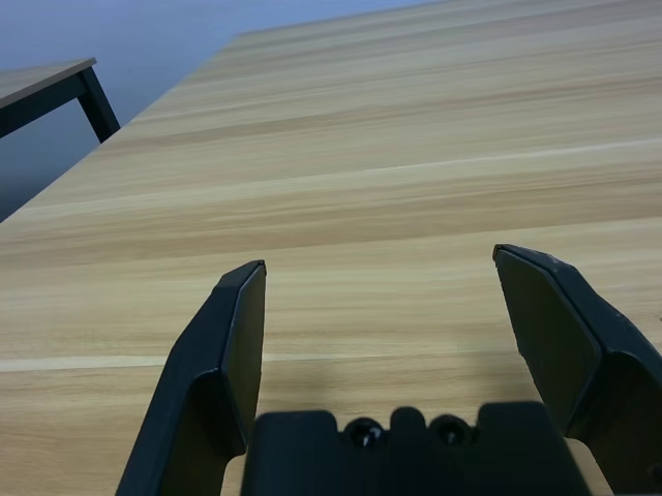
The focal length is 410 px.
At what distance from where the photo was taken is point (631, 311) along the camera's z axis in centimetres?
16.5

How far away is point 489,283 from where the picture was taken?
18.8cm

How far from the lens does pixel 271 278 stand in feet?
0.701

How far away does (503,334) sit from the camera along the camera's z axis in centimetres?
16.4
